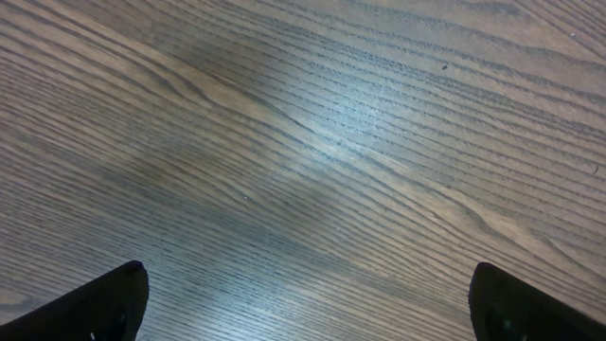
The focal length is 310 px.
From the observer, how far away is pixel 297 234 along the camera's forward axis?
19.5 cm

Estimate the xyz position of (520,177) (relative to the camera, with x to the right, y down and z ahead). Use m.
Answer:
(0.148, 0.004, 0.209)

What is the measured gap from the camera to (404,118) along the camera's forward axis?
19.3cm

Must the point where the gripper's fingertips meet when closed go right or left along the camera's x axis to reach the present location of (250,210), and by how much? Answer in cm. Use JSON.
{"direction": "left", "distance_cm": 3.2}

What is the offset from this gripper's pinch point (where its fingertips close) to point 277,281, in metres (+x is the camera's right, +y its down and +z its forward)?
(-0.016, 0.037, 0.103)

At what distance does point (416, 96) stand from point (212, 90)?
0.405 feet

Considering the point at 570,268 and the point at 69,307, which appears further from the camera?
the point at 570,268

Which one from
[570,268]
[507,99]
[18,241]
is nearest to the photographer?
[18,241]

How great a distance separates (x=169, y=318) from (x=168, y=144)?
0.360ft

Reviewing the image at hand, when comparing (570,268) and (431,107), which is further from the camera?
(570,268)

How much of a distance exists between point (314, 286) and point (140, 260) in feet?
0.359

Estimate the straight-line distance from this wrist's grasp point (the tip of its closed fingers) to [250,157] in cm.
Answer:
10.3

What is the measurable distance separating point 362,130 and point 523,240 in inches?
5.65

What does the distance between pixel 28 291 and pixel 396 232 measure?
226 millimetres

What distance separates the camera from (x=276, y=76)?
17.9cm

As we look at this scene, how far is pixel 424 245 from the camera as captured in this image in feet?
0.680

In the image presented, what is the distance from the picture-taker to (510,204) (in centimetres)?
21.1

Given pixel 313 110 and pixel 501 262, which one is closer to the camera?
pixel 313 110

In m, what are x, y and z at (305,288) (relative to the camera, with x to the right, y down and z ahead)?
(0.001, 0.076, 0.201)

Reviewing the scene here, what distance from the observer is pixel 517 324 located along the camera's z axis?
69 mm

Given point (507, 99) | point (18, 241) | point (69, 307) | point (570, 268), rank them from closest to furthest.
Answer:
point (69, 307) < point (18, 241) < point (507, 99) < point (570, 268)

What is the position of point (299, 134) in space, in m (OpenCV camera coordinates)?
(-0.003, -0.022, 0.186)

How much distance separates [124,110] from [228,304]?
133mm

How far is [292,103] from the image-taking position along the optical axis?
0.183 m

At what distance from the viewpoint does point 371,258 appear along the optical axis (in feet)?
0.668

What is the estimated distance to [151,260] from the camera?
0.186m

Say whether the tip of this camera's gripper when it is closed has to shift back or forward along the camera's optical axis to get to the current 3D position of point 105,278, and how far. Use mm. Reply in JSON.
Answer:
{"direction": "back", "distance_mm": 18}
